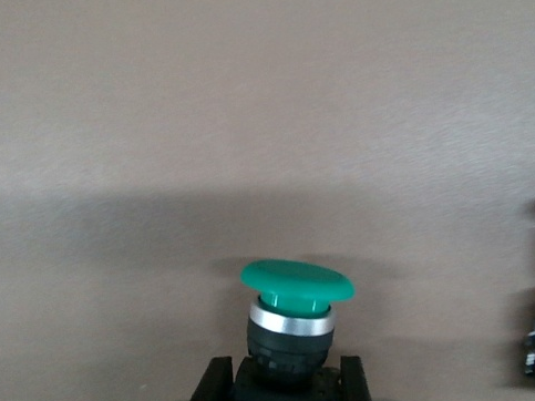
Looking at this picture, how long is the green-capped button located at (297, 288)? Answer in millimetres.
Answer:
35 millimetres
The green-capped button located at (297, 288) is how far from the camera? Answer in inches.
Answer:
5.1 inches
